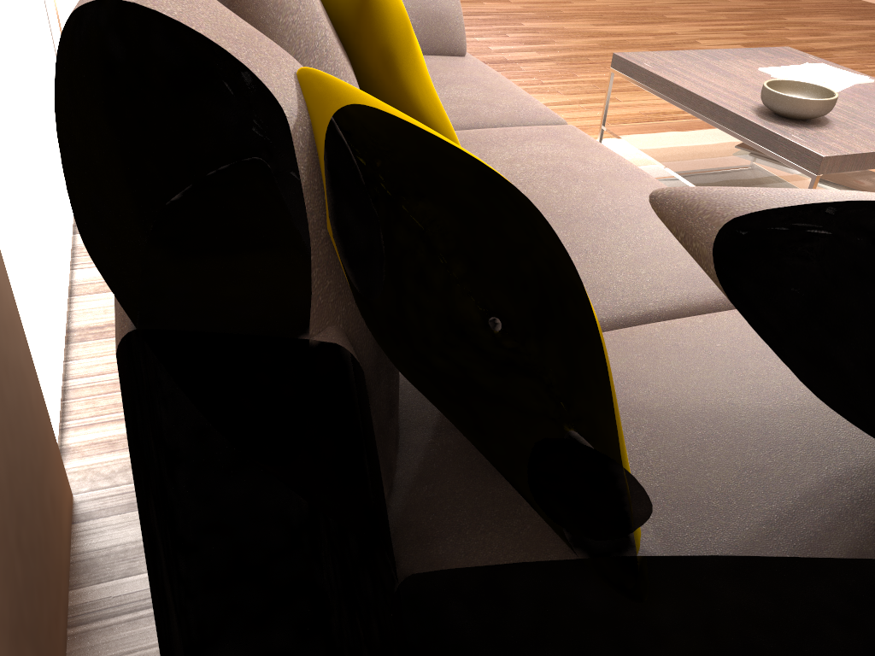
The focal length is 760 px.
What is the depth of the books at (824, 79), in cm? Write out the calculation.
Opposite edges: (760, 68), (874, 81)
Physical size: about 42.8 cm
Apparent size = sqrt((874 - 760)^2 + (81 - 68)^2) = 115 px
Distance from the camera = focal length * physical size / apparent size = 760 * 42.8 / 115 = 282.9 cm
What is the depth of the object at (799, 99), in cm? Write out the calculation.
Opposite edges: (760, 93), (835, 105)
Physical size: about 23.4 cm
Apparent size = sqrt((835 - 760)^2 + (105 - 93)^2) = 76 px
Distance from the camera = focal length * physical size / apparent size = 760 * 23.4 / 76 = 234.0 cm
